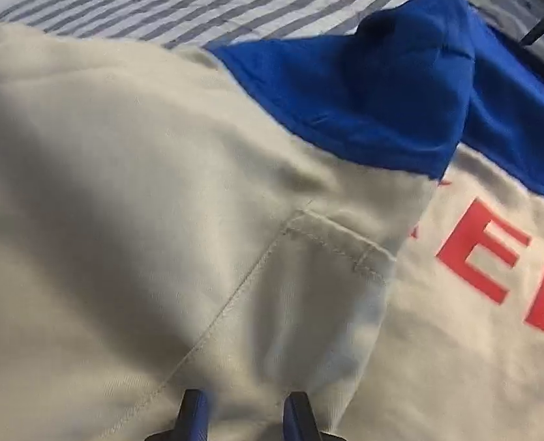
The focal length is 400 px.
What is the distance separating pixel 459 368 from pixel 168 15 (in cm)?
27.4

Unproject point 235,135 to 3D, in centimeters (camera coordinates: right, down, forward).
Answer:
(-1.3, -3.2, 14.5)

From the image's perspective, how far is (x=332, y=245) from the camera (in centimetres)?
13.2

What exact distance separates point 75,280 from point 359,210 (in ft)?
0.329

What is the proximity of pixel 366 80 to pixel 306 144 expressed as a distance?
59 mm

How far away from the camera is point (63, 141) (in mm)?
123

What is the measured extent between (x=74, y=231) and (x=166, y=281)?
35 millimetres

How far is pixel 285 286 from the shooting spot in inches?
5.02

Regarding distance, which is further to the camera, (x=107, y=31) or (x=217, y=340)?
(x=107, y=31)

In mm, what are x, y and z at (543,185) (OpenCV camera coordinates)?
(166, -29, 207)

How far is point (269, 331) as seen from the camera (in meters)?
0.121

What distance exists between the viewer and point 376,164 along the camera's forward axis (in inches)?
6.10

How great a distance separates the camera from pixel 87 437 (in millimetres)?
97

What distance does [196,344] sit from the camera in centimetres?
11.4

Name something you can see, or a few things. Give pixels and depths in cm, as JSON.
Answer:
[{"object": "beige jacket", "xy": [44, 268], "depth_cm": 11.8}]

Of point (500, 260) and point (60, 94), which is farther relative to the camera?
point (500, 260)

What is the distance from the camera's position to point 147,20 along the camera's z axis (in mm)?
246

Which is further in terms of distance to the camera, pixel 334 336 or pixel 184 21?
pixel 184 21
